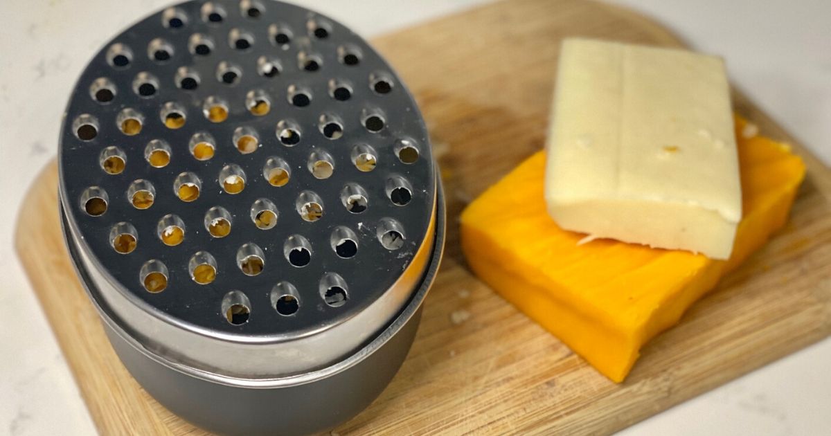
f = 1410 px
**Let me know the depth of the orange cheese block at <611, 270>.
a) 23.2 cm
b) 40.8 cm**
b

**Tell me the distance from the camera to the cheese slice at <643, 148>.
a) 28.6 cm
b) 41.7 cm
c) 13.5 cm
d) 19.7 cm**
b

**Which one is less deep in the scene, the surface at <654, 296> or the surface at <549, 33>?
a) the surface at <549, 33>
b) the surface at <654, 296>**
b

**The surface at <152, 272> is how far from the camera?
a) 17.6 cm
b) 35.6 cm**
b

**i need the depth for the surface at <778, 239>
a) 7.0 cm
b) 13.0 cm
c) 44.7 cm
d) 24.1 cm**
c

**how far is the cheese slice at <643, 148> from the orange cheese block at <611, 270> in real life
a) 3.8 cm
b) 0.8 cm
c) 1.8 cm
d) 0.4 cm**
a

